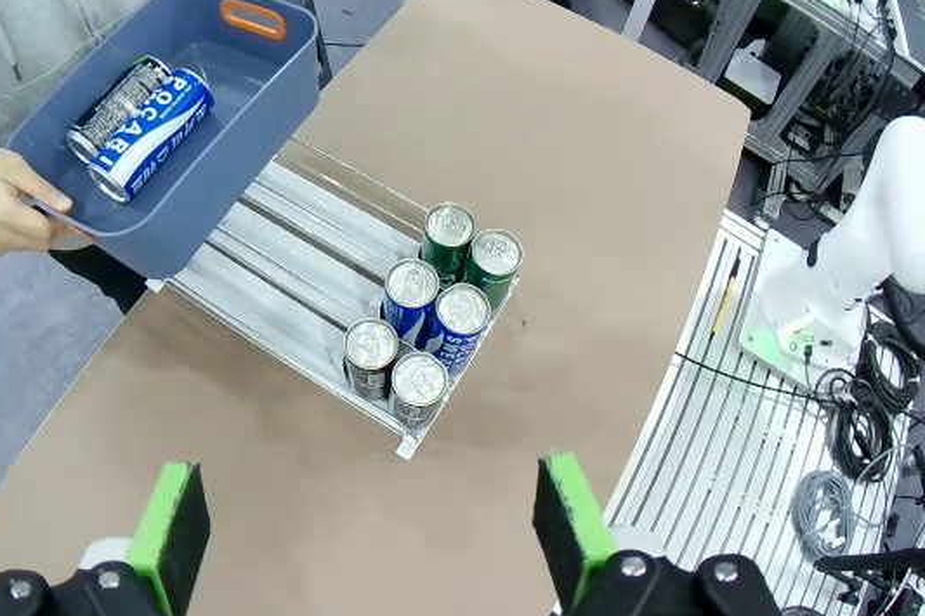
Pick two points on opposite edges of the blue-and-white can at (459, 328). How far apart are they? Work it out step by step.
True span: about 4.7 cm
Opposite edges: (434, 316), (479, 339)
Span in the image = sqrt((479 - 434)^2 + (339 - 316)^2) = 51 px
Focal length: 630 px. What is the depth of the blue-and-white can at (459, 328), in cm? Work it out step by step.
Distance from the camera = focal length * true span / span in the image = 630 * 4.7 / 51 = 58.1 cm
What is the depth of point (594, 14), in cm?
229.2
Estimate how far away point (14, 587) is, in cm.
8.6
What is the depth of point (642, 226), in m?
0.79
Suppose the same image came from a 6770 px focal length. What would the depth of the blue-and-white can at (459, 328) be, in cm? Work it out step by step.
Distance from the camera = focal length * true span / span in the image = 6770 * 4.7 / 51 = 623.9 cm
